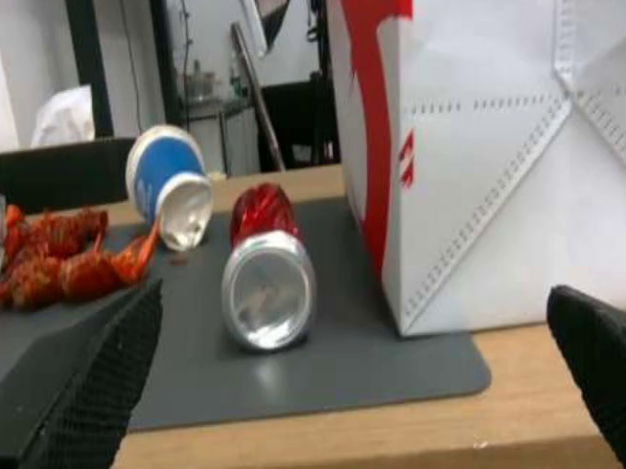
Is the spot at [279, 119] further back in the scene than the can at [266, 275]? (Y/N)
Y
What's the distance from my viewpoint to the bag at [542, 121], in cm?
The z-distance from the camera to the bag at [542, 121] is 24.3cm.
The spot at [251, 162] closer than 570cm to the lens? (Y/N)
Y
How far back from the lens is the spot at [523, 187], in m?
In camera coordinates, the spot at [523, 187] has a depth of 0.246m.
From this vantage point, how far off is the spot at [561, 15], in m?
The spot at [561, 15] lies at roughly 0.237m from the camera.
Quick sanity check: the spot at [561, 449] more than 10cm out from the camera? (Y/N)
Y
